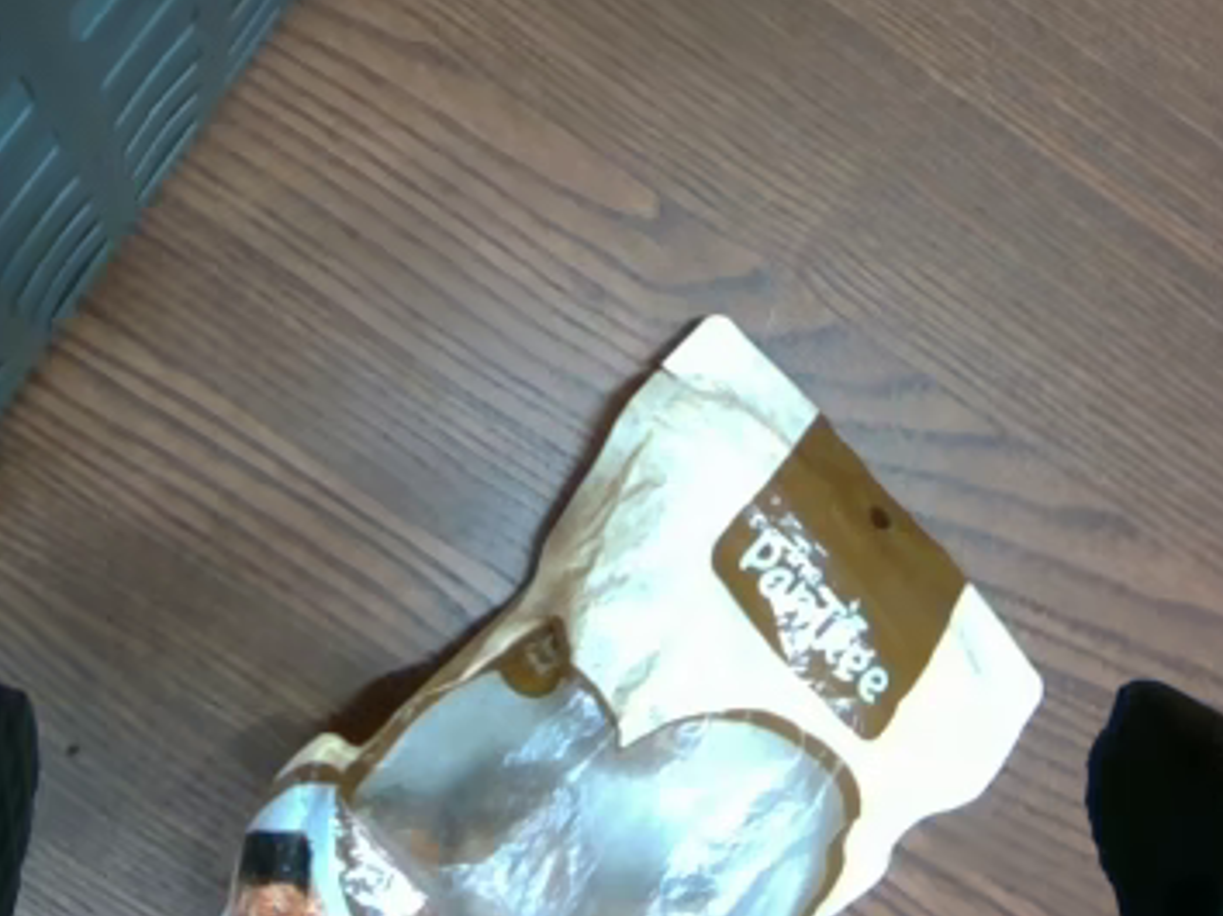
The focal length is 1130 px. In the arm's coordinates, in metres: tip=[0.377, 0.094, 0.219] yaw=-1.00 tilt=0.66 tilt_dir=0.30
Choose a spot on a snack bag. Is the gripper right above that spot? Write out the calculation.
Snack bag: at (744, 689)
Spot straight below the gripper: (384, 593)
Gap right in the picture ≈ 0.092 m
Gap up in the picture ≈ -0.023 m
Picture right, in the arm's axes = (cos(yaw), sin(yaw)) = (cos(-1.00), sin(-1.00)) = (0.540, -0.841)
Picture up, in the arm's axes = (-sin(yaw), cos(yaw)) = (0.841, 0.540)
Move = gap right × picture right + gap up × picture up = 0.092 × (0.540, -0.841) + (-0.023) × (0.841, 0.540) = (0.030, -0.090) m
Target = tip + move = (0.377, 0.094) + (0.030, -0.090) = (0.407, 0.004) m
Distance to move = √(0.030² + (-0.090)²) = 0.095 m
Lined up (within 0.02 m)? 0.095 ≥ 0.02, so no
